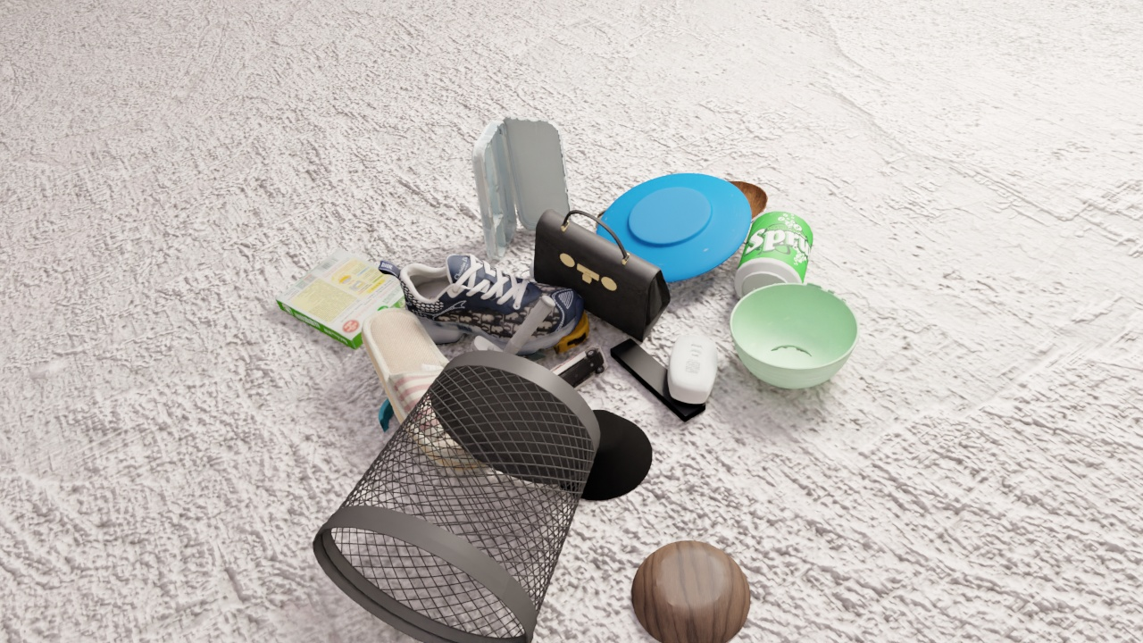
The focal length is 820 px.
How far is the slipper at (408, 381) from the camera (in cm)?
101.2
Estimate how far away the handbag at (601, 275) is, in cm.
103.4
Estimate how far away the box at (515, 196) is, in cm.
118.6
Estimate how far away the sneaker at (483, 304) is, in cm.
107.3
